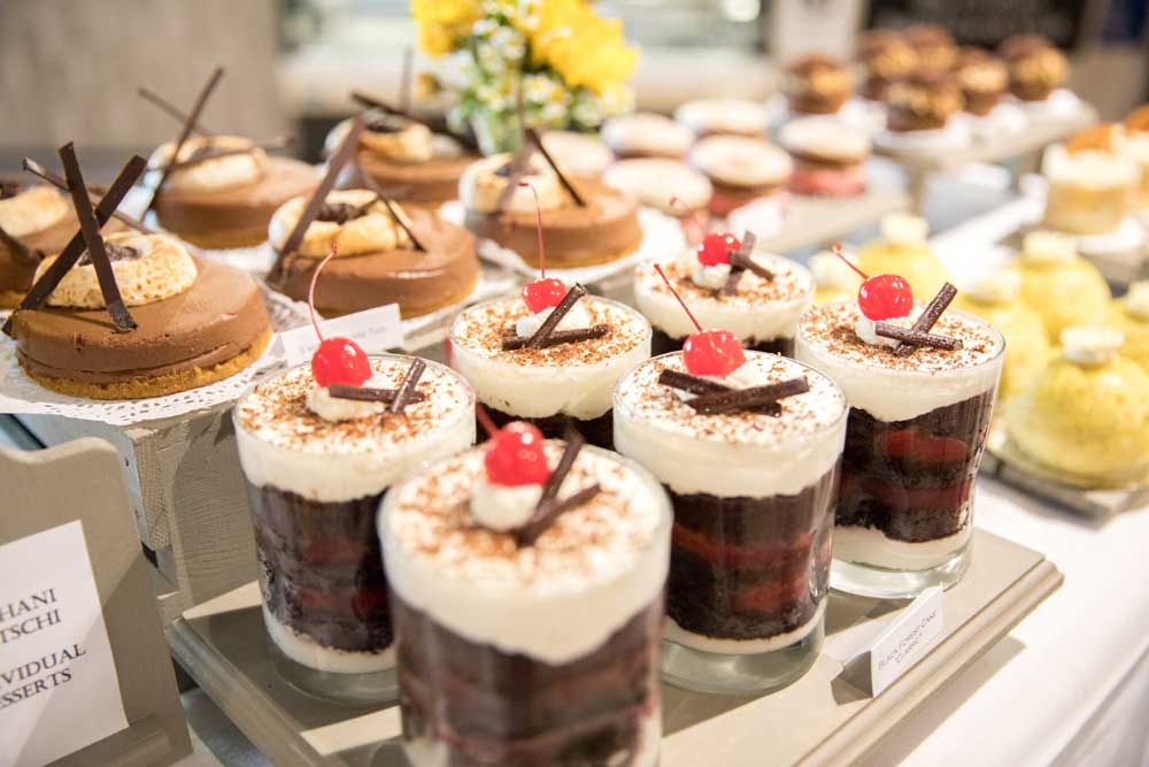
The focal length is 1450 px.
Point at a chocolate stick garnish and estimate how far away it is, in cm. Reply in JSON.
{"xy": [94, 240], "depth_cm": 48.6}
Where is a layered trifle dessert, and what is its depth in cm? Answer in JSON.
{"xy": [337, 505], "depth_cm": 41.8}
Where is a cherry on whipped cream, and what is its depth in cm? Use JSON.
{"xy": [336, 349], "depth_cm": 43.1}
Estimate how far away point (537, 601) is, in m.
0.364
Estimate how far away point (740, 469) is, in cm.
41.6
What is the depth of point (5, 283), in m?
0.548
